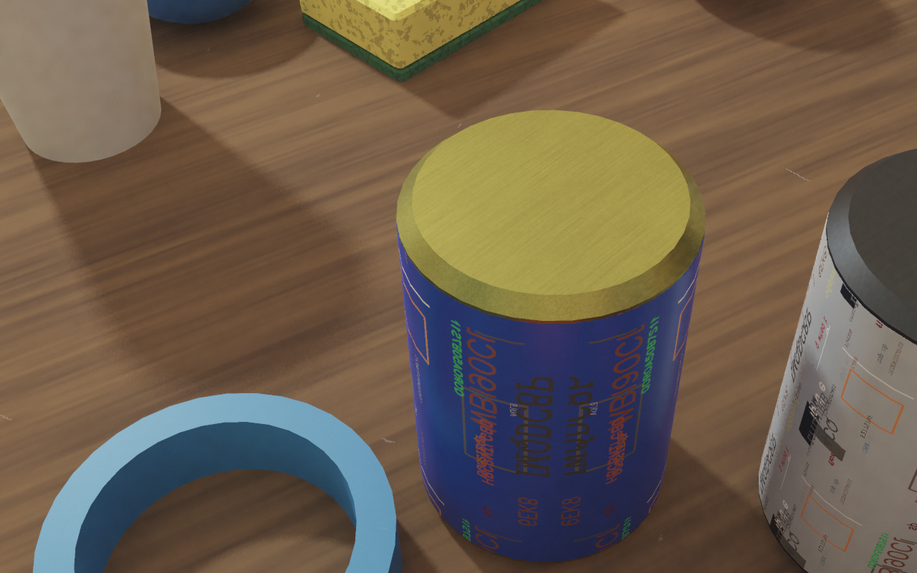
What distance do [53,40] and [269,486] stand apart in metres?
0.185

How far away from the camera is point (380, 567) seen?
0.300 meters

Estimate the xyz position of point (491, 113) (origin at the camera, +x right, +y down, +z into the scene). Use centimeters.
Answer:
(1.4, -7.2, 47.3)

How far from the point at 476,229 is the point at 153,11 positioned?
0.297m

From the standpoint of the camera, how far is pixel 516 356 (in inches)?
10.17

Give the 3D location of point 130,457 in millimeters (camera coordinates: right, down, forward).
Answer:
(-94, 49, 327)

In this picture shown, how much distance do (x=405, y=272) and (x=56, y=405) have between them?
161 mm

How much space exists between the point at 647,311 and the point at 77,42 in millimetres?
260

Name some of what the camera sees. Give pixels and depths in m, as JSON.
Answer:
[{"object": "can", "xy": [546, 326], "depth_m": 0.250}]

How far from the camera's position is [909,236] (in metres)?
0.257

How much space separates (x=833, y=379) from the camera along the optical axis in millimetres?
270

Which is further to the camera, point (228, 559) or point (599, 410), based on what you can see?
point (228, 559)

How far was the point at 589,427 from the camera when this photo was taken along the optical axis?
0.911ft

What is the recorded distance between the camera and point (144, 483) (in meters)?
0.337

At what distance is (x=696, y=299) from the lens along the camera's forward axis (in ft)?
1.298

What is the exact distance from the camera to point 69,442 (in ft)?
1.187

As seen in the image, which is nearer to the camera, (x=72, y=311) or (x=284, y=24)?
(x=72, y=311)

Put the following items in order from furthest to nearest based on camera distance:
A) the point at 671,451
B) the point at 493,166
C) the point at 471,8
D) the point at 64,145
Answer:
the point at 471,8 > the point at 64,145 > the point at 671,451 > the point at 493,166
